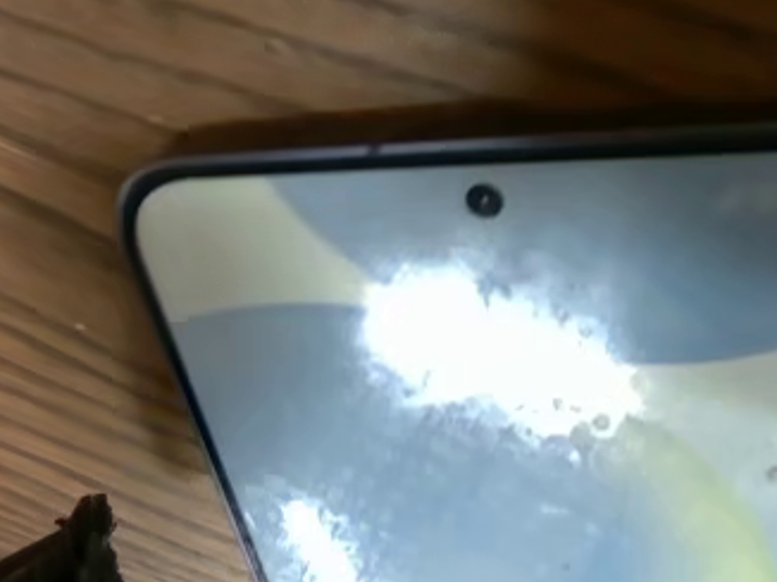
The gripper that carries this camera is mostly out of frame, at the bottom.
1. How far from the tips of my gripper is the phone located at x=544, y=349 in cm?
approx 3.3 centimeters
